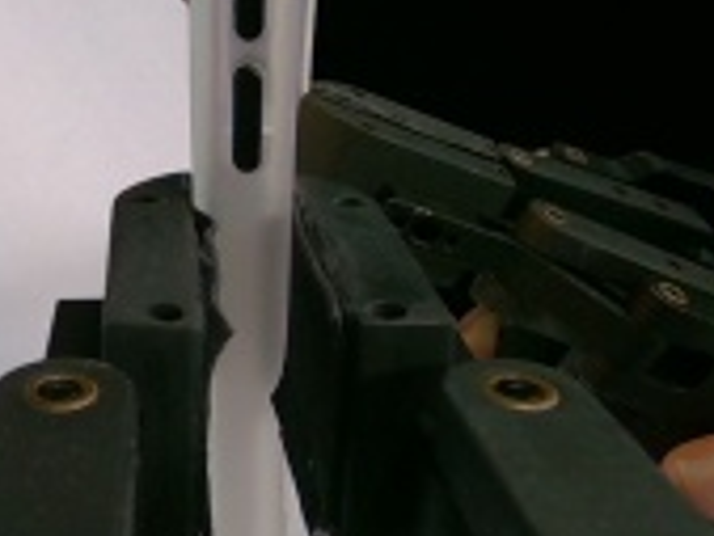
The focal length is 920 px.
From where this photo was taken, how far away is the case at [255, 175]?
Along the camera's viewing axis, the case at [255, 175] is 0.101 m out.

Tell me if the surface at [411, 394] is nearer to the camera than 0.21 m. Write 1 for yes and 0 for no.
1

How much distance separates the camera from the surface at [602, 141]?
The camera sees the surface at [602, 141] at a depth of 1.042 m.

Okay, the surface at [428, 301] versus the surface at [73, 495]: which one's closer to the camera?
Weighing the surface at [428, 301] against the surface at [73, 495] for camera distance, the nearer is the surface at [73, 495].

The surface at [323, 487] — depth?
Along the camera's viewing axis, the surface at [323, 487] is 0.092 m out.

